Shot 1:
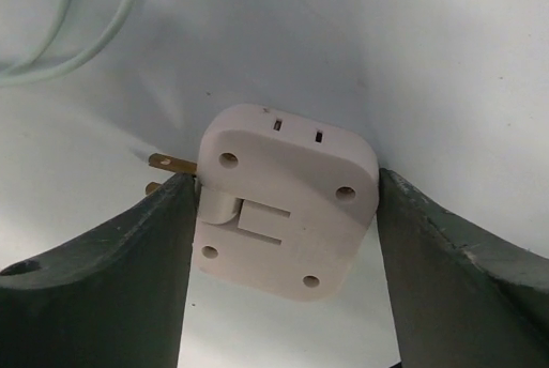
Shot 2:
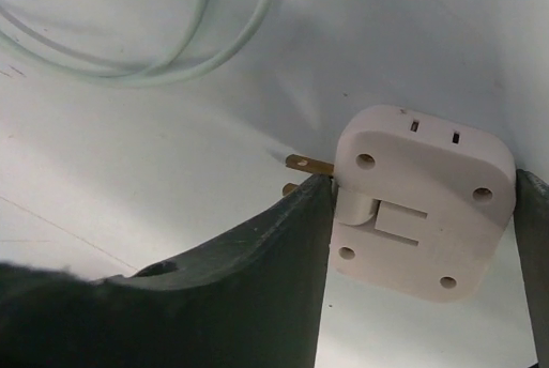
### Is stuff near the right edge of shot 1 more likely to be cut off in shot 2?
yes

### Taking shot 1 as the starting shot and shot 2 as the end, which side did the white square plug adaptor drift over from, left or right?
left

